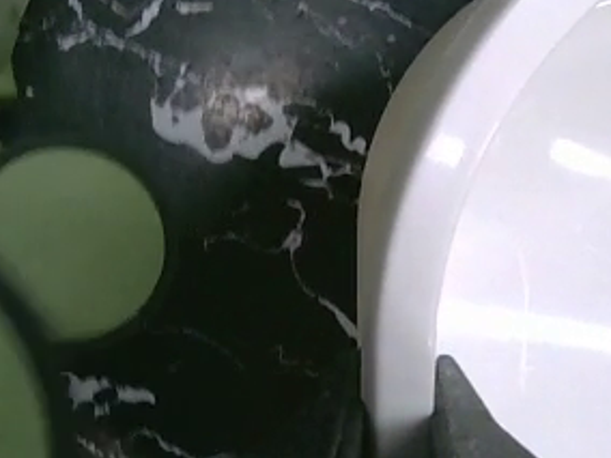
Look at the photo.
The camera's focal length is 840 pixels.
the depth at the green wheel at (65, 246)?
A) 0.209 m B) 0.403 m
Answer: A
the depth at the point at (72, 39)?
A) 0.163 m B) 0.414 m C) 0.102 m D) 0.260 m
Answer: D
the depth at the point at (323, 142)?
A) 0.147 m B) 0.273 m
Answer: B
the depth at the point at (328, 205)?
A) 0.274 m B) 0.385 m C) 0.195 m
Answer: A
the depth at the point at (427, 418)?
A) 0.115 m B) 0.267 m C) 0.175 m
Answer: A
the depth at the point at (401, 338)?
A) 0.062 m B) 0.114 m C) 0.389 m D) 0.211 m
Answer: B
